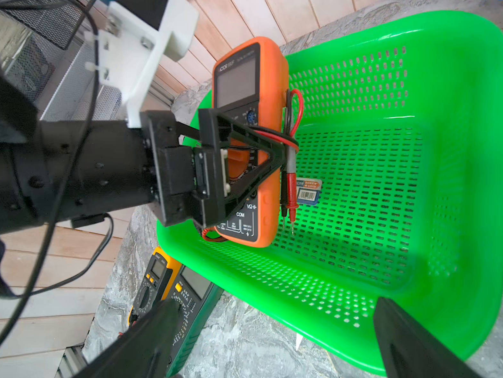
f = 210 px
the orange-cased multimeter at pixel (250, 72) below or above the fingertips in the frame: Above
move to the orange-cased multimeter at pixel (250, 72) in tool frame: Left: 0.027 m; up: 0.089 m; forward: 0.157 m
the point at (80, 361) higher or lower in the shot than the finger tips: Lower
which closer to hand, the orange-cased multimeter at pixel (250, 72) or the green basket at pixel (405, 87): The orange-cased multimeter
